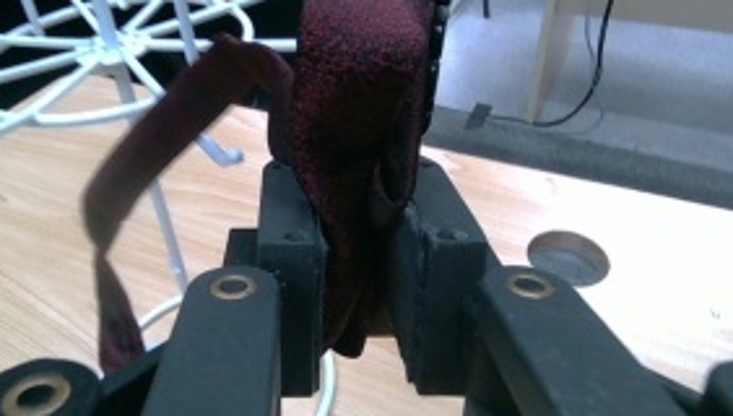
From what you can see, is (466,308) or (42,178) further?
(42,178)

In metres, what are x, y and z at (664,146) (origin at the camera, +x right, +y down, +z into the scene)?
(0.739, -0.156, 1.494)

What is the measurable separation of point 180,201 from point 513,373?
0.404m

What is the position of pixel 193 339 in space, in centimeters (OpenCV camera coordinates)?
(-1.9, 1.5, 6.3)

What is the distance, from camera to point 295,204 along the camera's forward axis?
8.9 centimetres

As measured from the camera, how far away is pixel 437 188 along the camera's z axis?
0.095 metres

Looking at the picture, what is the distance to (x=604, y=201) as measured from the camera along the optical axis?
1.374 feet

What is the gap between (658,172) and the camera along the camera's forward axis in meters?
1.426

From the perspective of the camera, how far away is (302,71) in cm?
7.6

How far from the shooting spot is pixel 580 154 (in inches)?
58.71

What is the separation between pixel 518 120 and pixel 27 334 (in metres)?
1.454

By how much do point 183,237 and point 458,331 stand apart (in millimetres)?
354

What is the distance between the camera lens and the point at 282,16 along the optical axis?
1454 mm

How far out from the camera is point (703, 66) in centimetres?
176.4

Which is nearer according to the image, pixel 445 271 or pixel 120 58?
pixel 445 271

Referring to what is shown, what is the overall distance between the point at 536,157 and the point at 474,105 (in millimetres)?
290

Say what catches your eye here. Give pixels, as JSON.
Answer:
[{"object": "bow tie", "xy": [375, 42]}]

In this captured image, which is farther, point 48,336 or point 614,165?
point 614,165
